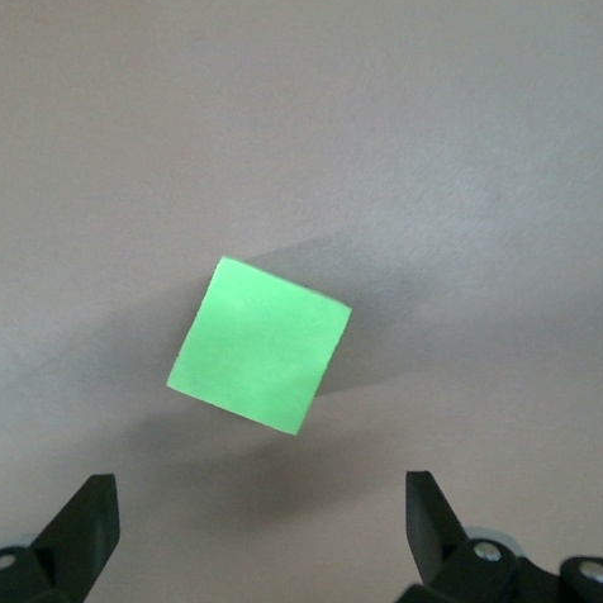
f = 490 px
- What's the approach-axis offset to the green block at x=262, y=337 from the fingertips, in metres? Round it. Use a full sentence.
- The green block at x=262, y=337 lies ahead of the gripper tips, along the gripper axis, by 0.04 meters.
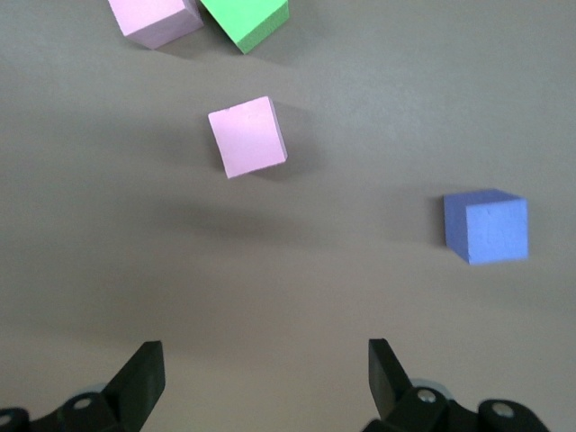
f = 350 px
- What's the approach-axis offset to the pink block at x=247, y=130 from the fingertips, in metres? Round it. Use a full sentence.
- The pink block at x=247, y=130 lies ahead of the gripper tips, along the gripper axis, by 0.18 meters.
